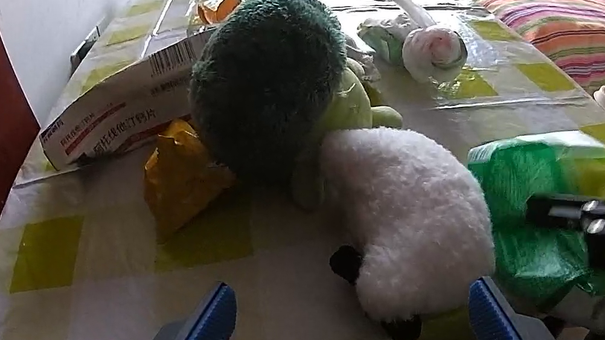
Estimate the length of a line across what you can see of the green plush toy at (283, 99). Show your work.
Actual span ≈ 8.3 cm
Opposite edges: (217, 161), (344, 43)
Span in pixels = √((344 - 217)² + (161 - 43)²) = 173 px
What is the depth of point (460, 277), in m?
0.142
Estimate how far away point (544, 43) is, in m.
0.457
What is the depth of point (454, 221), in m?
0.145
